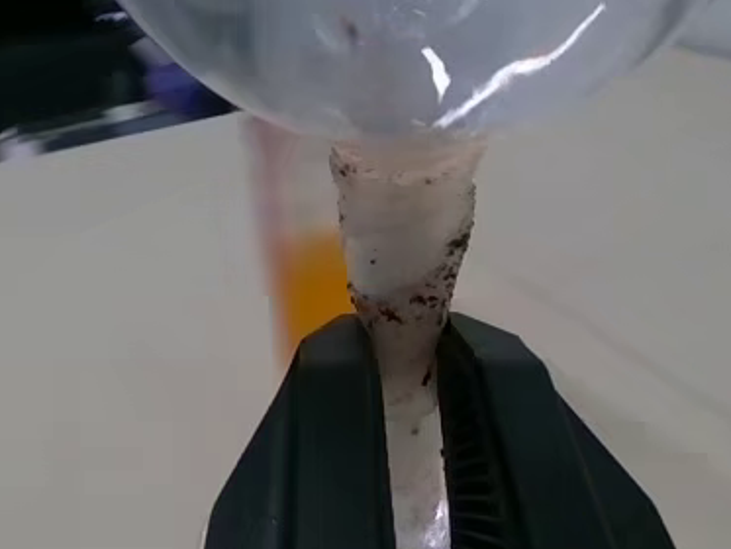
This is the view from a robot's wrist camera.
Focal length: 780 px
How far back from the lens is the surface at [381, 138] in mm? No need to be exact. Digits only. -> 80
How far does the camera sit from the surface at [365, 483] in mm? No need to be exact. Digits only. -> 65
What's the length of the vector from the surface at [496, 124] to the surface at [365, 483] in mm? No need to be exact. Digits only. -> 40
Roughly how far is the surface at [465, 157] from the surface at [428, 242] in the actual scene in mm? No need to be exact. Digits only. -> 10
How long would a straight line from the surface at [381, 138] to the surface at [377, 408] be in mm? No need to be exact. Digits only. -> 28
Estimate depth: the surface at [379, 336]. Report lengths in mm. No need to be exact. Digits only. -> 91
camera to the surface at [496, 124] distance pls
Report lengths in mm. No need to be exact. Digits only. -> 83
